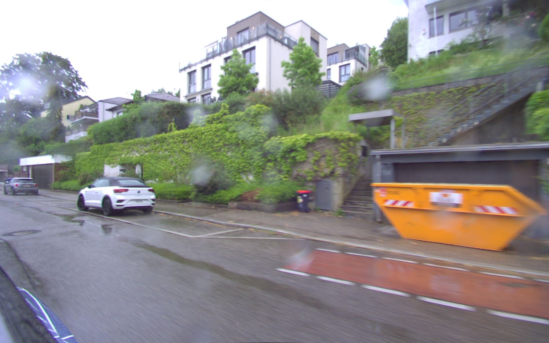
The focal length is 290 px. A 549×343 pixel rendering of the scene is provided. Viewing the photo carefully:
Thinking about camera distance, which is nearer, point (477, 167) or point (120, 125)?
point (477, 167)

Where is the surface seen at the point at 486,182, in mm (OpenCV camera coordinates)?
(6391, 337, 8437)

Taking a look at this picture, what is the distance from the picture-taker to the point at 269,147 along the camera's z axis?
43.5 feet

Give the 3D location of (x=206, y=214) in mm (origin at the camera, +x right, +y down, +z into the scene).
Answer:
(-3007, 2003, 13410)

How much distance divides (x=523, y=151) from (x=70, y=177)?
33.8 m

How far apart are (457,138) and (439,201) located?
865 centimetres

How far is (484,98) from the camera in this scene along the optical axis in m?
13.5

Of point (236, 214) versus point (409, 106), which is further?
point (409, 106)

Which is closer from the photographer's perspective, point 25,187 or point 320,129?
point 320,129

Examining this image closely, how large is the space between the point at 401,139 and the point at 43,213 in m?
17.4

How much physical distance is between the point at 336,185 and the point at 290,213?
218 centimetres

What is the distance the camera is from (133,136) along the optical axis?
22.8 m

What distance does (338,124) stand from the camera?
12.7 meters

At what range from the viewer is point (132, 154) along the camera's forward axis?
22.4m

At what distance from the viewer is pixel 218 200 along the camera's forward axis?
12919mm

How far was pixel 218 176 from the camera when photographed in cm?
1300

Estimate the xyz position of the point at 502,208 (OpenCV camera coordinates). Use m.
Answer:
(5.06, 0.81, 6.23)

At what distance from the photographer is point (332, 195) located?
37.3ft

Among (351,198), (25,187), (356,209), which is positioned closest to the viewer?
(356,209)

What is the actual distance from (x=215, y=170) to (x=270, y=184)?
254 centimetres

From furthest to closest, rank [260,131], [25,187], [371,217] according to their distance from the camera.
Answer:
[25,187] → [260,131] → [371,217]

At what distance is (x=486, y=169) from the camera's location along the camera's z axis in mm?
8451

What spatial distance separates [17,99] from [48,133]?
19594mm
